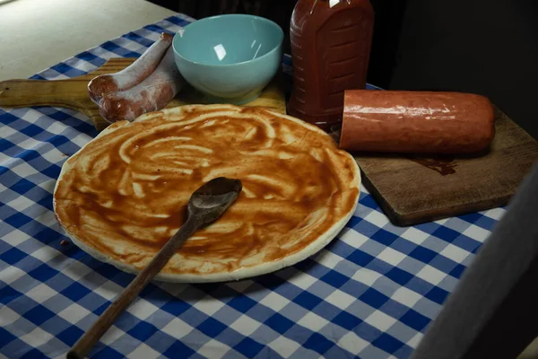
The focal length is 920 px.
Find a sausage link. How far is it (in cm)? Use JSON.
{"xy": [415, 122], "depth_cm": 99.1}
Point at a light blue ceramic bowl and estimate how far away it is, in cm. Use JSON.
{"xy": [229, 56], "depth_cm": 118.7}
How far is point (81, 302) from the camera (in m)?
0.872
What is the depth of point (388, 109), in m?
0.995
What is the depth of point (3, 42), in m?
1.340
